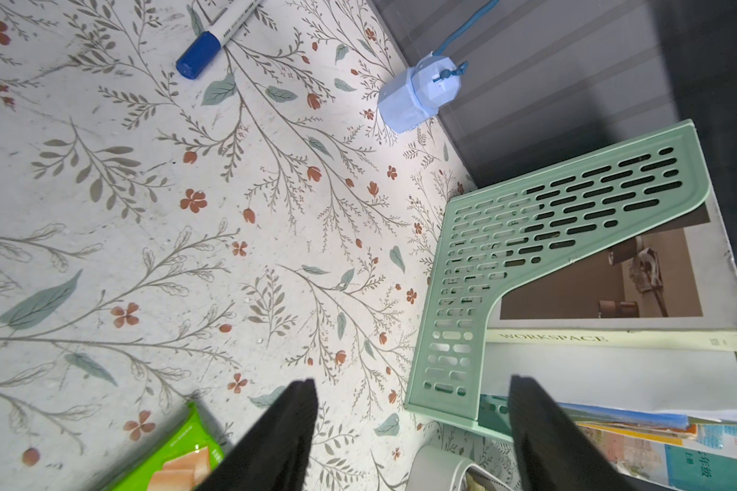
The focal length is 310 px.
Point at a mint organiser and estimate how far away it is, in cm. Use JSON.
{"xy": [525, 226], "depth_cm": 34.1}
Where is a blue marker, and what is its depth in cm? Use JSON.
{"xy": [212, 39], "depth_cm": 24.7}
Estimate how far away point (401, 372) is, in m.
0.34
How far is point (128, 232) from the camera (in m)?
0.20
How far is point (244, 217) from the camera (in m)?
0.25
